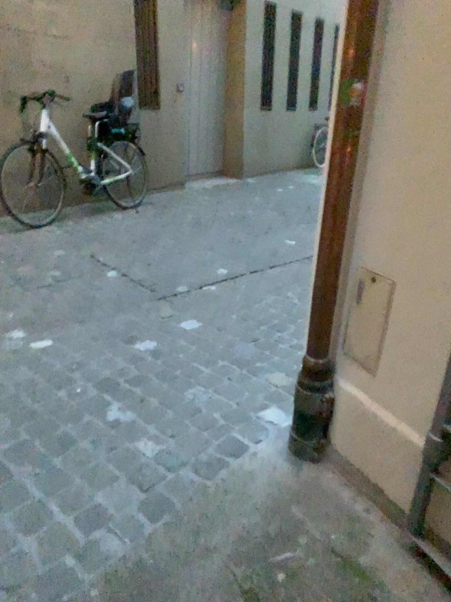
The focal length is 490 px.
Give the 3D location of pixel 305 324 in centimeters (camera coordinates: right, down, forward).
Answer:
(43, 16, 260)

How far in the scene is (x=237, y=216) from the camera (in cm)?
496

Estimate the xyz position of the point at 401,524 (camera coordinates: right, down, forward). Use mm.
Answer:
(503, 653, 1396)

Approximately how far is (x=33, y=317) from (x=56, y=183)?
2408mm

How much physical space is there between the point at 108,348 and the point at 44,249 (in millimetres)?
1566

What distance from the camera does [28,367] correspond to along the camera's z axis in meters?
2.14

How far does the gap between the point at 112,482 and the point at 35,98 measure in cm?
389

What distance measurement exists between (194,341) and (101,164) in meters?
2.90

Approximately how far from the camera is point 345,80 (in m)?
1.25

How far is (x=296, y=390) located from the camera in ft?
5.40

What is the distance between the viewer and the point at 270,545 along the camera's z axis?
4.41ft

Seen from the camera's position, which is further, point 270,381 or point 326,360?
point 270,381

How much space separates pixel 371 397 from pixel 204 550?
0.64m

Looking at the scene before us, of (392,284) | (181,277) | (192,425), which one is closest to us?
(392,284)

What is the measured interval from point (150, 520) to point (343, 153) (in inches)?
45.2

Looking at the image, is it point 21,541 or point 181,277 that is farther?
point 181,277

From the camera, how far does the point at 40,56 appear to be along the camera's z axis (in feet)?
14.2

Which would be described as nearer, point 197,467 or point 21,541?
point 21,541

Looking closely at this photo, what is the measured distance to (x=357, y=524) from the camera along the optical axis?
142 cm

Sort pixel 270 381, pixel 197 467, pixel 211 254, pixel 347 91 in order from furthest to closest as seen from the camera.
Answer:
pixel 211 254, pixel 270 381, pixel 197 467, pixel 347 91

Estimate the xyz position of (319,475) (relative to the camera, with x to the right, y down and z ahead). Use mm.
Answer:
(309, 588, 1600)

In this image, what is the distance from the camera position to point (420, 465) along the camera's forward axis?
1305 mm

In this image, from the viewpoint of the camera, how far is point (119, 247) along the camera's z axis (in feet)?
12.4
